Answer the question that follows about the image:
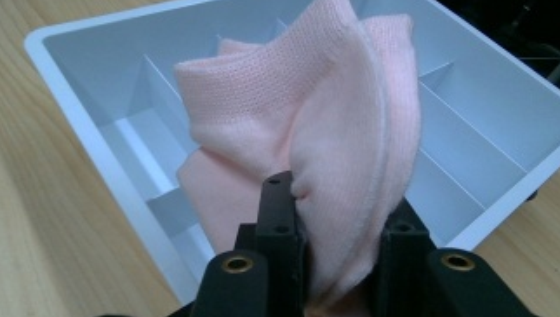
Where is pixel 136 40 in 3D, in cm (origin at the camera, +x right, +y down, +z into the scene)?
(-9.5, -7.8, 25.8)

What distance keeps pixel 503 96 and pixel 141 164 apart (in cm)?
29.2

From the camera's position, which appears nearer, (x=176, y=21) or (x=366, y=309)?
(x=366, y=309)

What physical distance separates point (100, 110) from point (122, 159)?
40 millimetres

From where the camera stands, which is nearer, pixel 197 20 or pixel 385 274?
pixel 385 274

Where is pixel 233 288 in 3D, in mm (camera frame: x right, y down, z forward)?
(-7, 21, 61)

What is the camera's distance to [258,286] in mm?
61

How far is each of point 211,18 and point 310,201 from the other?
234 mm

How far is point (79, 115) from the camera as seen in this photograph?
0.19m

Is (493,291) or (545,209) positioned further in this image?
(545,209)

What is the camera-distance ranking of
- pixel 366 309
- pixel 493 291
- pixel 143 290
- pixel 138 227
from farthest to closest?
1. pixel 143 290
2. pixel 138 227
3. pixel 366 309
4. pixel 493 291

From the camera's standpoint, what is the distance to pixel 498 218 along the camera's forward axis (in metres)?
0.19

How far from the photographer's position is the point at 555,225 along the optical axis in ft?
0.99

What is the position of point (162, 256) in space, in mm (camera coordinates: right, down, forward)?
(-47, 40, 152)

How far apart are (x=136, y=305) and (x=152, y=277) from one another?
0.02 metres

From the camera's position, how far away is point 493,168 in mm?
279

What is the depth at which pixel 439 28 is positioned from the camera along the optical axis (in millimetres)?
336

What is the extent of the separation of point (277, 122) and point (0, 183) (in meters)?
0.23

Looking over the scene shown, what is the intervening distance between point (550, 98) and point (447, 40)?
0.10m

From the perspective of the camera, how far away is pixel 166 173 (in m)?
0.27

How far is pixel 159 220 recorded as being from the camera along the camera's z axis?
21.9cm

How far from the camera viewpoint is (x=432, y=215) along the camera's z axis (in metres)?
0.27

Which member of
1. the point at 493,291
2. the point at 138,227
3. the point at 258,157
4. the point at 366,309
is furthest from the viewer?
the point at 138,227
